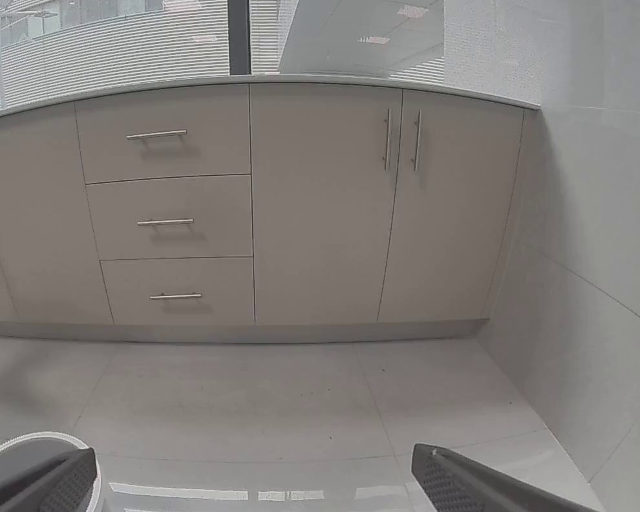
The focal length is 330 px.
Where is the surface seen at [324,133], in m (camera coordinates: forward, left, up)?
(0.806, -0.018, 0.297)

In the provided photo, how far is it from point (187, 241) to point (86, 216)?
0.30 meters

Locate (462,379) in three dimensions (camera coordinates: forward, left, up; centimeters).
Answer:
(98.2, -45.2, -36.7)

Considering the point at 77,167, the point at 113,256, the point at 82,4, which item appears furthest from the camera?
the point at 82,4

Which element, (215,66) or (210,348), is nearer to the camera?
(210,348)

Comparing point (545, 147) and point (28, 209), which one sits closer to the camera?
point (28, 209)

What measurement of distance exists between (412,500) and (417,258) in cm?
62.6

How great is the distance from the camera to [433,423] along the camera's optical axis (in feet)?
2.65

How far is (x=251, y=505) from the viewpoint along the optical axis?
54.9 centimetres

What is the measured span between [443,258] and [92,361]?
44.75 inches

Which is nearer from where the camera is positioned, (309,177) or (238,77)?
(238,77)

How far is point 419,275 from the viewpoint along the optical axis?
1.00 metres

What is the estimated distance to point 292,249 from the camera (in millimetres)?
905

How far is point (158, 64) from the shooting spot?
3.758 feet

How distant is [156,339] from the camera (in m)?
1.01

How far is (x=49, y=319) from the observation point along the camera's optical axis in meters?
0.85

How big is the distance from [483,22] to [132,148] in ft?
3.95

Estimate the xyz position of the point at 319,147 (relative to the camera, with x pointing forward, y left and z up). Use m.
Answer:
(0.817, -0.005, 0.265)

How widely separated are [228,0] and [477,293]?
1.29 m

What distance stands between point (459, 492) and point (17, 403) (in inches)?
43.77

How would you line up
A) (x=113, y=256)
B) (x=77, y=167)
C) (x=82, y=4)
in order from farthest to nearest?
(x=82, y=4) > (x=113, y=256) > (x=77, y=167)

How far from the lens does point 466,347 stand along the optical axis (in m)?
1.15

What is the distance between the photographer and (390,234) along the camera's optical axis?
0.93 meters
